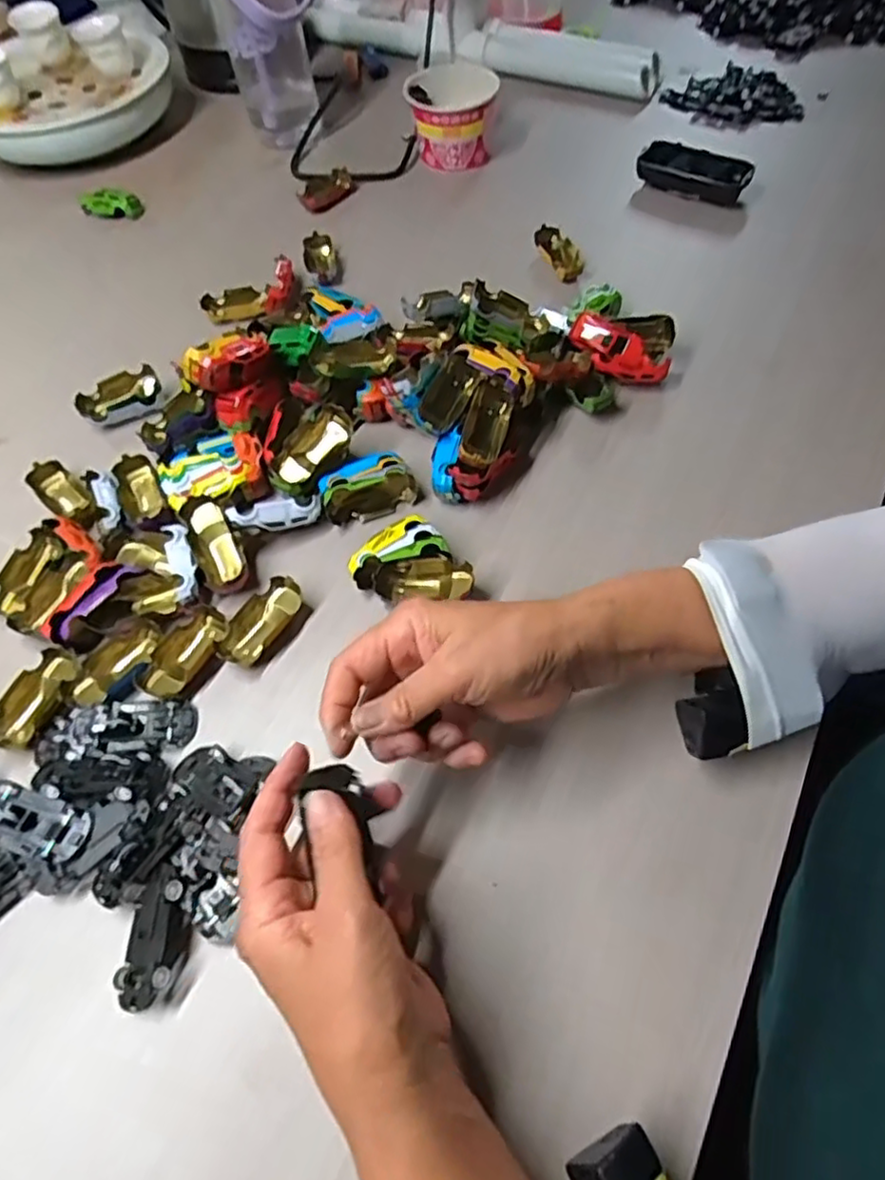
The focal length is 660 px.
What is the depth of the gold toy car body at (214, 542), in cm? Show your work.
Edge pixels: (197, 502), (235, 592)
Real size: about 6.7 cm
Size in pixels = sqrt((235 - 197)^2 + (592 - 502)^2) = 98 px
Distance from the camera = focal length * real size / size in pixels = 660 * 6.7 / 98 = 45.1 cm
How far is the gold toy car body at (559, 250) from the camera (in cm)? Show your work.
Edge pixels: (541, 225), (579, 277)
Real size: about 6.0 cm
Size in pixels = sqrt((579 - 541)^2 + (277 - 225)^2) = 64 px
Distance from the camera = focal length * real size / size in pixels = 660 * 6.0 / 64 = 61.9 cm
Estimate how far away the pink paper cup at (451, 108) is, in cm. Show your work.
Edge pixels: (458, 58), (458, 171)
Real size: about 12.1 cm
Size in pixels = 171 - 58 = 113 px
Distance from the camera = focal length * real size / size in pixels = 660 * 12.1 / 113 = 70.7 cm
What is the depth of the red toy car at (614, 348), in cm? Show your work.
Edge pixels: (567, 336), (674, 336)
Real size: about 8.5 cm
Size in pixels = 674 - 567 = 107 px
Distance from the camera = focal length * real size / size in pixels = 660 * 8.5 / 107 = 52.4 cm
